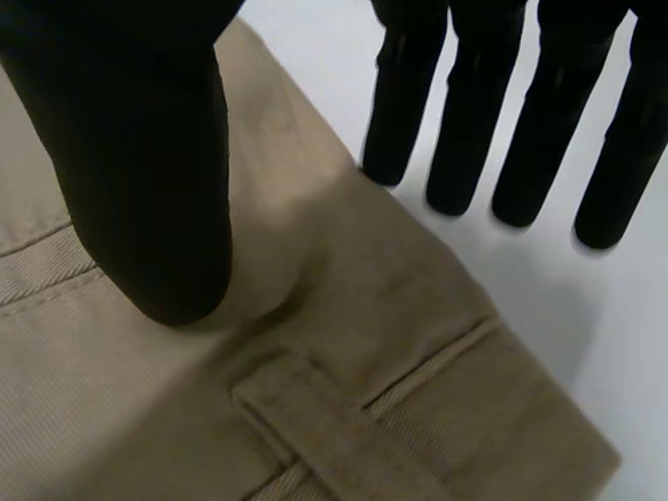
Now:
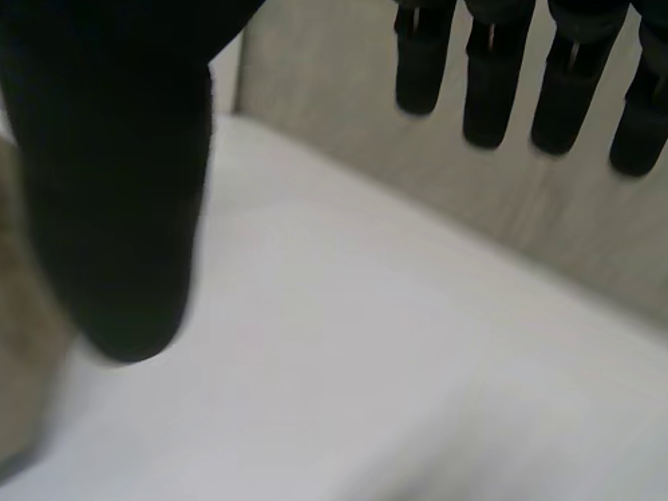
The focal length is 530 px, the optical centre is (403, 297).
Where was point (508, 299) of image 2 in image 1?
out of view
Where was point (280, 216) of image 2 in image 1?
out of view
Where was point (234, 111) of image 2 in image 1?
out of view
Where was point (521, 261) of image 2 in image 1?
out of view
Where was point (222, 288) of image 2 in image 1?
out of view
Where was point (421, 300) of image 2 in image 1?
out of view
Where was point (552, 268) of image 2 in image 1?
out of view
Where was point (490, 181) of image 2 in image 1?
out of view
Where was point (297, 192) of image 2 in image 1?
out of view
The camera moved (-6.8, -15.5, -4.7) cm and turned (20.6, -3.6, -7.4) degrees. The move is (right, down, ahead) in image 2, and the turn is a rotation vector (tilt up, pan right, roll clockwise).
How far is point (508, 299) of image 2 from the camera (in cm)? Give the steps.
Match in image 1: out of view, so can't triangulate
Depth by eye ≈ 60.6 cm
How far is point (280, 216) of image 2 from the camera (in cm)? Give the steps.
Match in image 1: out of view, so can't triangulate
Depth by eye ≈ 63.7 cm
